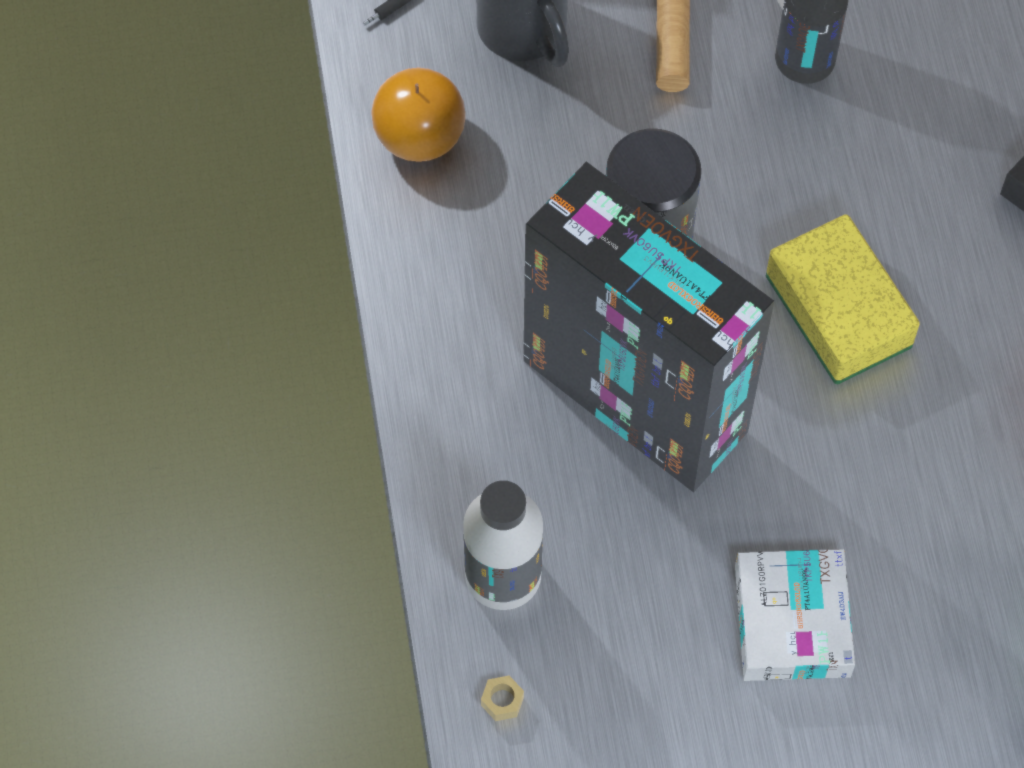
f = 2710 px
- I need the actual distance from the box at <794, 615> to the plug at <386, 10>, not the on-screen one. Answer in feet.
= 1.9
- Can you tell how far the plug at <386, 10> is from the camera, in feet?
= 6.8
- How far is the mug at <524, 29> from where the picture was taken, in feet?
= 6.6
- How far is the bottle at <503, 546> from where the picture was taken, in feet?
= 5.8
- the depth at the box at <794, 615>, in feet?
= 6.0
